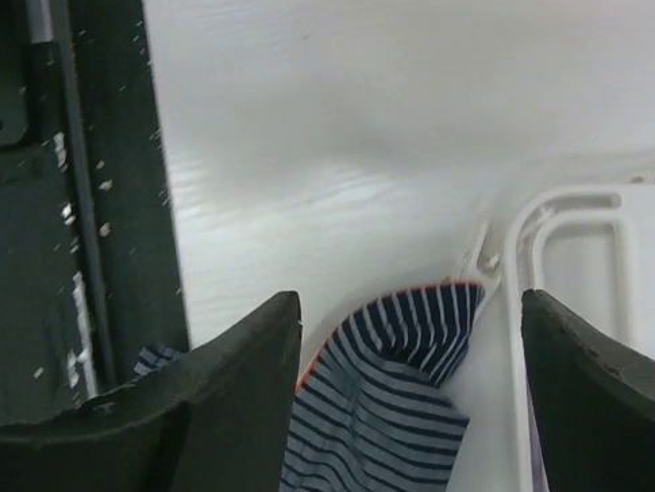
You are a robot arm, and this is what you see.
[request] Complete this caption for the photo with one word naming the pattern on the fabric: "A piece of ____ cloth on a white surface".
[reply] Striped
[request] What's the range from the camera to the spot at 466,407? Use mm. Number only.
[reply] 275
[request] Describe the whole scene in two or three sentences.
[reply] Two dark gripper fingers reach in from the bottom of the view over a glossy white surface, with a crumpled piece of dark and light striped fabric with an orange-red edge between them. A white plastic frame with rounded corners is on the right. On the left, beyond the edge of the white surface, is a dark area with a dark bar and some shiny, pale marks.
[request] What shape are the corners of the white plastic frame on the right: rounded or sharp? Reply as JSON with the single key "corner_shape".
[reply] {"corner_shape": "rounded"}
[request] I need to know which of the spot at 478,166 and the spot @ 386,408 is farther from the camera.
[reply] spot at 478,166
